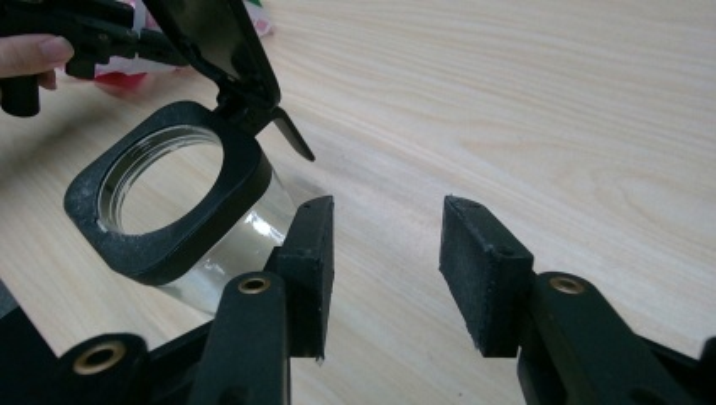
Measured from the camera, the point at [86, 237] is 14.2 centimeters away.
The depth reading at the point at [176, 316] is 20.9 centimeters.
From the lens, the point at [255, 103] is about 15.4 centimeters away.
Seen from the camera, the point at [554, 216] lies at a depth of 20.1 centimeters.
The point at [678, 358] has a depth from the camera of 6.1 centimeters.
